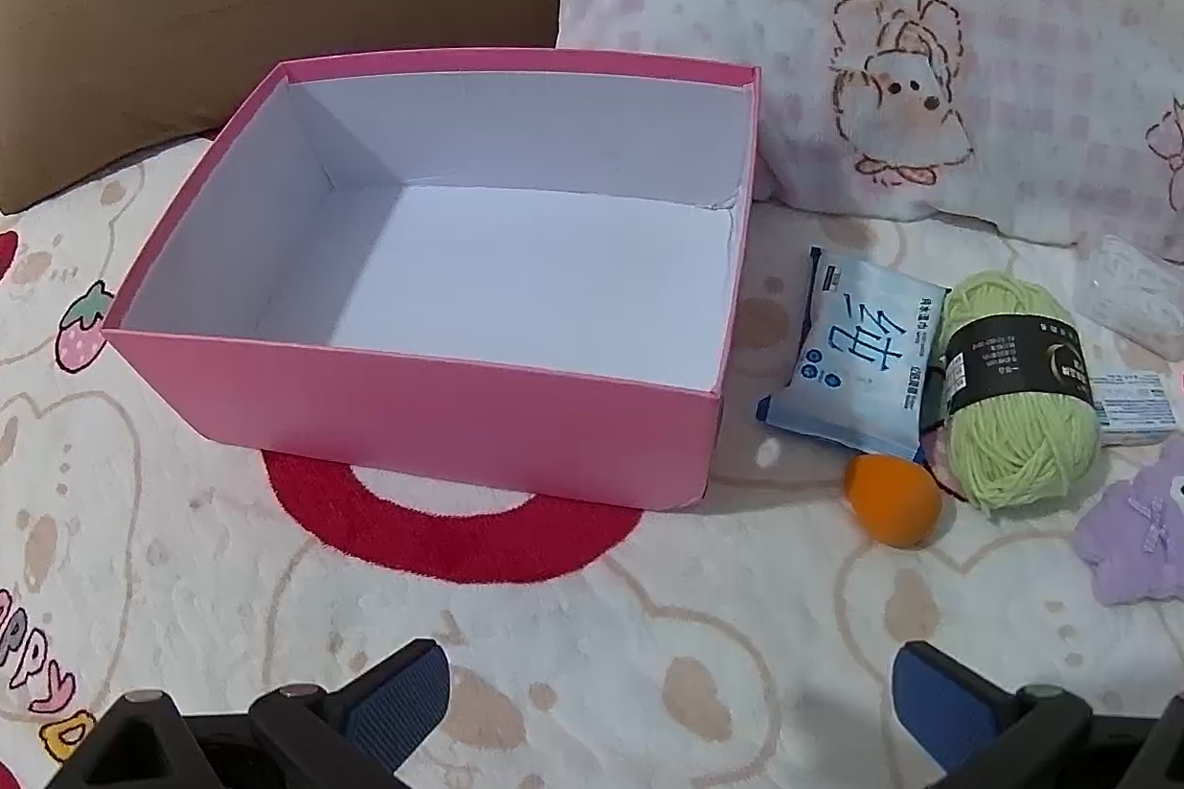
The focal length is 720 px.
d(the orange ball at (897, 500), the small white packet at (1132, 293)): 9.5 in
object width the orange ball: 1.9 in
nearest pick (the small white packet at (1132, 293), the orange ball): the orange ball
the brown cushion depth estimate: 13.8 in
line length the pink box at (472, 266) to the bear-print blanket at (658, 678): 10.0 in
